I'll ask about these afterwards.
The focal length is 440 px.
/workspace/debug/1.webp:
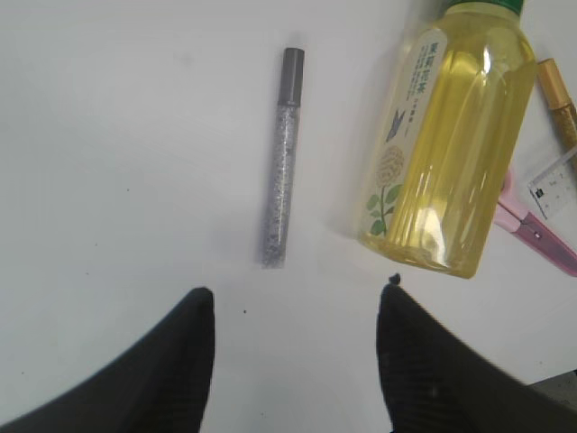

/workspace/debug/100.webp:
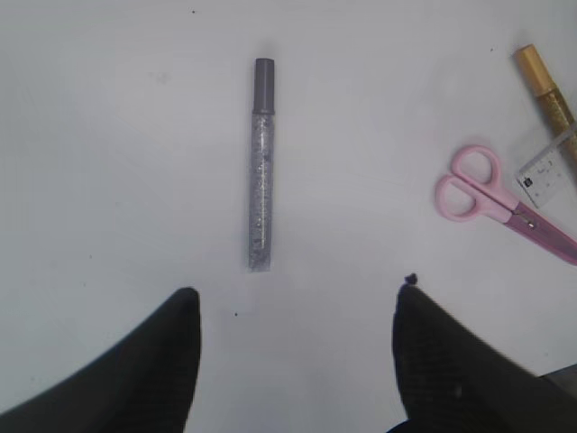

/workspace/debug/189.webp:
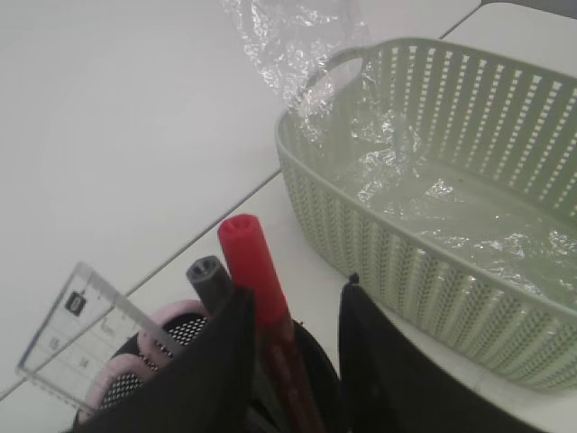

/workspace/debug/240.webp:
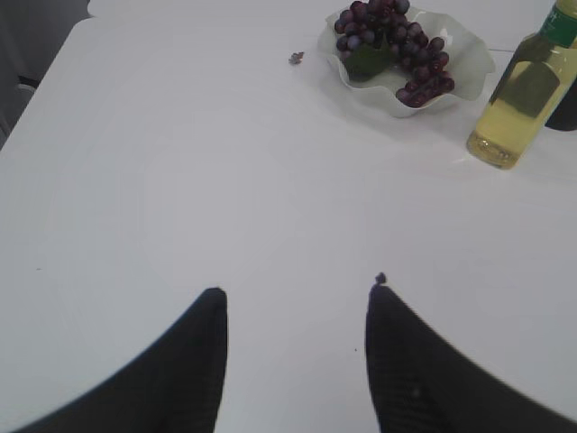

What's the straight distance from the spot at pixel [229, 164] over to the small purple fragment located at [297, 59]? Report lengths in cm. Around 21.2 cm
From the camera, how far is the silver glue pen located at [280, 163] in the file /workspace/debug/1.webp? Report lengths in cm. Around 25.6 cm
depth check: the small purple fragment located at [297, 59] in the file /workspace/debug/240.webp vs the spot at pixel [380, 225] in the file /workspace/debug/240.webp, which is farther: The small purple fragment located at [297, 59] in the file /workspace/debug/240.webp
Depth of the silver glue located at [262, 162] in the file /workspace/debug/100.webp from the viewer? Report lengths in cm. Around 26.5 cm
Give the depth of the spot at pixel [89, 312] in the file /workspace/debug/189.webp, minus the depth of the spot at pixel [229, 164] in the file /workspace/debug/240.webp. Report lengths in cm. -36.1 cm
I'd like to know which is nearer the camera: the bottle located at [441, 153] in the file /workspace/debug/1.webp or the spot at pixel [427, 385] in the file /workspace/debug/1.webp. The spot at pixel [427, 385] in the file /workspace/debug/1.webp
